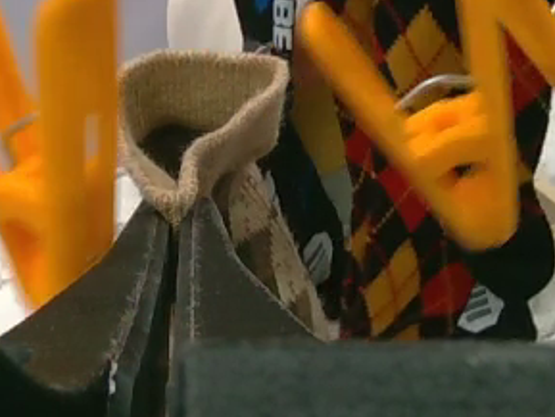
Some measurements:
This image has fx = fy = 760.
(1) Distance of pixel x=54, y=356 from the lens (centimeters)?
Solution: 7.4 centimeters
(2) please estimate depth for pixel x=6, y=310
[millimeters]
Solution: 642 millimeters
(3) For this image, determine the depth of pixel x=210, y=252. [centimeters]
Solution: 11.1 centimeters
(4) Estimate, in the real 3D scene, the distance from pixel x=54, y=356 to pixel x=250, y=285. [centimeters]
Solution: 3.1 centimeters
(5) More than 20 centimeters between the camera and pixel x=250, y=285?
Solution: no
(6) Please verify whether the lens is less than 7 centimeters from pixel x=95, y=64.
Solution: no
